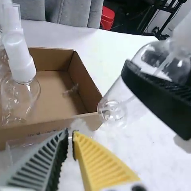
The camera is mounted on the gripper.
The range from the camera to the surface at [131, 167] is 27.4 centimeters.
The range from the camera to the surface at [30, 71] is 16.7 centimeters.
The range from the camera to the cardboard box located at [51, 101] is 29.9 centimeters.
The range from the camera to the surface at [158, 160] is 30.3 centimeters.
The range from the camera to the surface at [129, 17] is 174.5 centimeters.
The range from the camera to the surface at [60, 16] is 49.3 centimeters.
